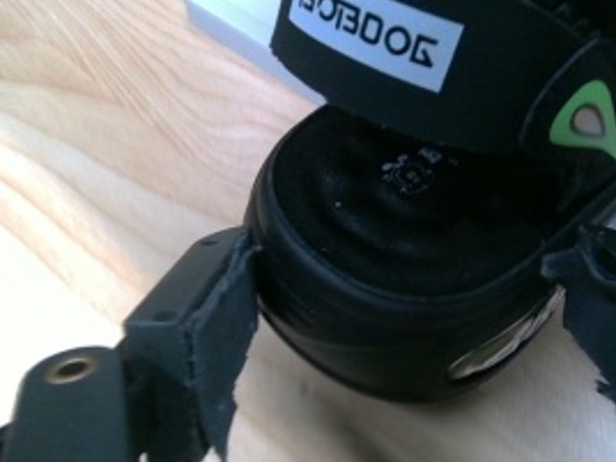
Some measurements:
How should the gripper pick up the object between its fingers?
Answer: Grip it gently by its sides
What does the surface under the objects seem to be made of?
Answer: Light-coloured wood
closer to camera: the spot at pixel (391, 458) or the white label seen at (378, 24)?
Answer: The white label seen at (378, 24) is nearer the lens.
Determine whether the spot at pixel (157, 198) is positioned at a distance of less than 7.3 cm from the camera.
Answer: No
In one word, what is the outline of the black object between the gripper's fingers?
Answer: Round
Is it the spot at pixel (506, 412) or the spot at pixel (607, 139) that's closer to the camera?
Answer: That's the spot at pixel (607, 139).
